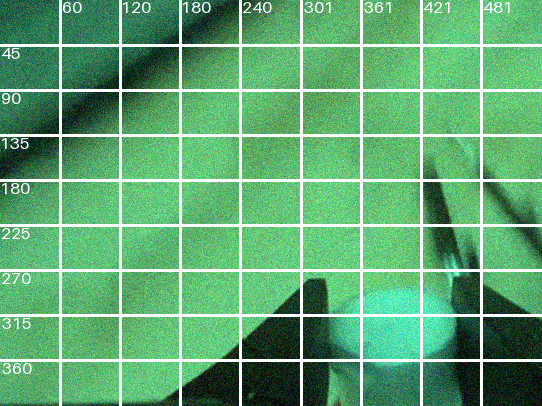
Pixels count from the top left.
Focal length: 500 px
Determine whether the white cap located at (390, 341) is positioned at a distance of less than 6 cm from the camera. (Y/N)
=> N
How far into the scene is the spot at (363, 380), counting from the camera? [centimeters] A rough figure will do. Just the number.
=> 8
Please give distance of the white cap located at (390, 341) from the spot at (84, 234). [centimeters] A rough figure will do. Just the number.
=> 25
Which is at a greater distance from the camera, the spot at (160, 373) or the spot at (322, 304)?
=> spot at (160, 373)
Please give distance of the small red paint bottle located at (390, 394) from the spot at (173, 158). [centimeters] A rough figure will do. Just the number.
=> 26
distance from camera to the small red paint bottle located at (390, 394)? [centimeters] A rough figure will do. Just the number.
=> 8
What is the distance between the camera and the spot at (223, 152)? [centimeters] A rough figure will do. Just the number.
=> 33
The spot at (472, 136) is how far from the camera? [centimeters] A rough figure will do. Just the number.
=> 32
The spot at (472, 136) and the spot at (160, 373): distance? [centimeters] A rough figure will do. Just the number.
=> 23
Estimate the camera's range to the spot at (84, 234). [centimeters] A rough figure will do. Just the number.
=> 30
